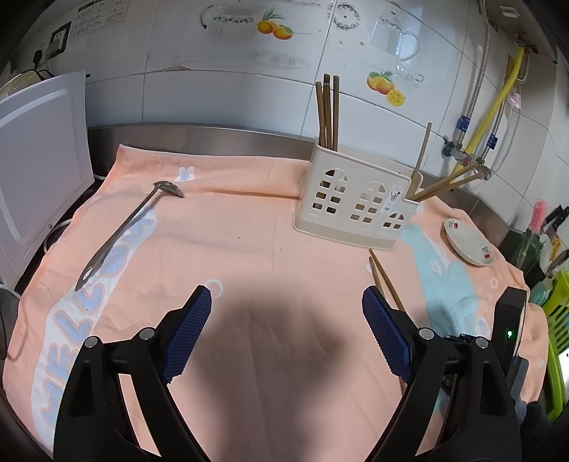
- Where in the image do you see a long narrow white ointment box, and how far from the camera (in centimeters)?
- I don't see a long narrow white ointment box.
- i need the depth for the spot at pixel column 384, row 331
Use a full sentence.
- The range from the camera to the spot at pixel column 384, row 331 is 8.6 cm.
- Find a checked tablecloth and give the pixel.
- I can't answer that: there isn't a checked tablecloth in the photo.
